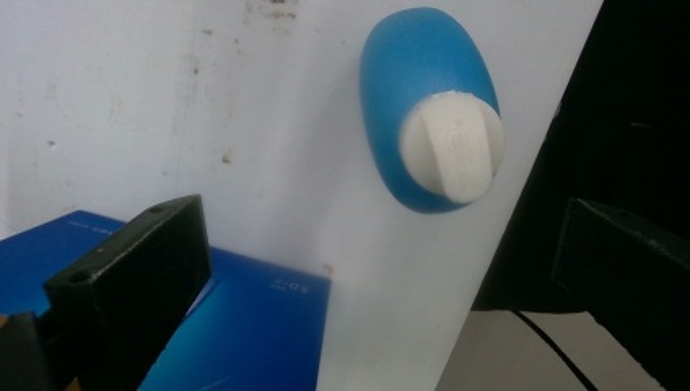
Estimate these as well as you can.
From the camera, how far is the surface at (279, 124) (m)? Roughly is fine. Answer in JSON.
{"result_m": 0.30}

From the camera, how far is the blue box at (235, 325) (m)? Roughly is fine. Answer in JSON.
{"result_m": 0.25}

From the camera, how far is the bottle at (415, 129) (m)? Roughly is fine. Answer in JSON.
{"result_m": 0.11}

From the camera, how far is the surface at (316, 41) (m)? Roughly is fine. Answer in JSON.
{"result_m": 0.28}

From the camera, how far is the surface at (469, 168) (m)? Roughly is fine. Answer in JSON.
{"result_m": 0.10}

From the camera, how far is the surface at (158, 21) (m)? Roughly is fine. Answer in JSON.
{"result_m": 0.28}

